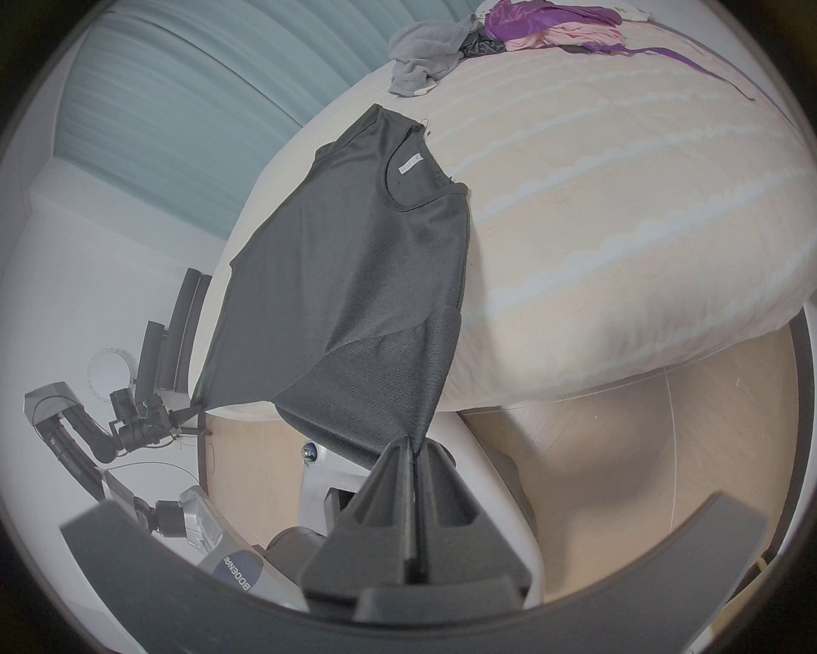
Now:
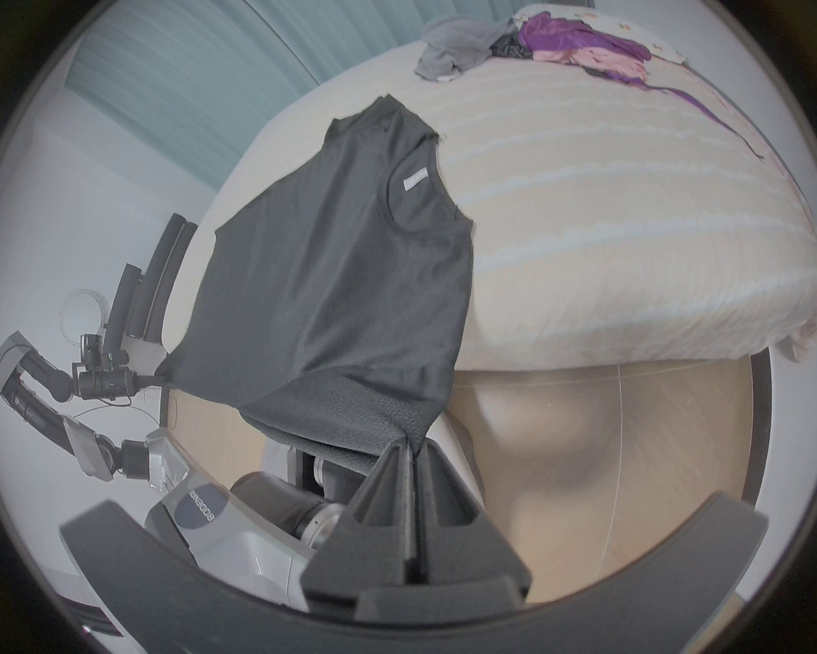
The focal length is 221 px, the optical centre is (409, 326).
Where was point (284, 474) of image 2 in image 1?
[322, 529]
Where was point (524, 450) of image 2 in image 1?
[573, 469]
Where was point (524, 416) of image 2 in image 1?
[570, 432]
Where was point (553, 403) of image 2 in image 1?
[599, 413]
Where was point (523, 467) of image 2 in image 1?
[574, 486]
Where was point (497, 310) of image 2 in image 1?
[533, 356]
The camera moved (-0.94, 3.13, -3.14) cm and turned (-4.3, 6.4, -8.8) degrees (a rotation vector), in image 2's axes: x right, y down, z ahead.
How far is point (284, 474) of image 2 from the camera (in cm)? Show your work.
Same point in image 1: (322, 529)
Lens distortion: too large to triangulate
Depth ≈ 39.6 cm
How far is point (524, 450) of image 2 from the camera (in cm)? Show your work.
Same point in image 1: (573, 469)
Lens distortion: too large to triangulate
Depth ≈ 44.7 cm
